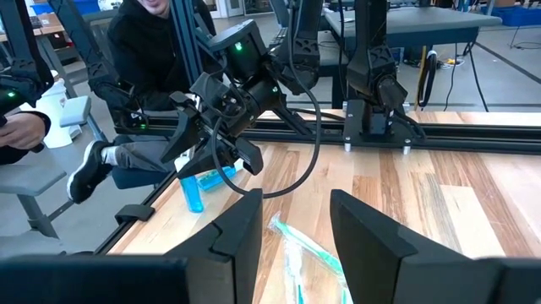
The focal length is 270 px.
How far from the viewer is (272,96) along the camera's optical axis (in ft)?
1.40

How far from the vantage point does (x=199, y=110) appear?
403mm

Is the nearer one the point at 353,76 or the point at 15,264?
the point at 15,264

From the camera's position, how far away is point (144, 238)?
393 millimetres

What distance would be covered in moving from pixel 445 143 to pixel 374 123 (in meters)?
0.13

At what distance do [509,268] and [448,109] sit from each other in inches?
115.81

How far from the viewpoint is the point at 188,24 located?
511mm

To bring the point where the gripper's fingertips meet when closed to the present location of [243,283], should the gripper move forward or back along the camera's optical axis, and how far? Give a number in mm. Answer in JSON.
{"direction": "back", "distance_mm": 40}

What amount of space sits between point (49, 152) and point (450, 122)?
298.0 centimetres

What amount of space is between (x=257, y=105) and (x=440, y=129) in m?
0.38

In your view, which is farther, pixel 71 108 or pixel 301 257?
pixel 71 108

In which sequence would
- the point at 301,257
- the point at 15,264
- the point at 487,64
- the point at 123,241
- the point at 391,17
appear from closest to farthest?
the point at 15,264
the point at 301,257
the point at 123,241
the point at 391,17
the point at 487,64

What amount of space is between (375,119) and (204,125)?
31.9 centimetres

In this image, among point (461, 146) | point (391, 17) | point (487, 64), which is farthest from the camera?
point (487, 64)

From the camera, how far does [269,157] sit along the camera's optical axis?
54.7 cm

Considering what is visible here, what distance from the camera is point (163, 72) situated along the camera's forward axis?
95.8cm

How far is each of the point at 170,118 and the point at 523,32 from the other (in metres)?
5.79

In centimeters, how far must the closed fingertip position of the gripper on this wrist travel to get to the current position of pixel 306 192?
34.1

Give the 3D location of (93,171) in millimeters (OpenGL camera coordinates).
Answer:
(-756, -82, -1160)

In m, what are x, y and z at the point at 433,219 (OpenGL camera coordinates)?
(0.221, -0.092, -0.370)

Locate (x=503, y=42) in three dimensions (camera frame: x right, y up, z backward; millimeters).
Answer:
(3420, 1617, -3989)

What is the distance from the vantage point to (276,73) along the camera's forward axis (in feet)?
1.35

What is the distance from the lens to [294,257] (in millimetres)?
341

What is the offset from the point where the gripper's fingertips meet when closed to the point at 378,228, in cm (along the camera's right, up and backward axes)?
(1.8, -0.1, 3.8)

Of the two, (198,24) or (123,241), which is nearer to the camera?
(123,241)

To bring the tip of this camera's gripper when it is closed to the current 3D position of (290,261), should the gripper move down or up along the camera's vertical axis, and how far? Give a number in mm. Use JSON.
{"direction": "down", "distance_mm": 116}

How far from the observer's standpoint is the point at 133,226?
416 mm
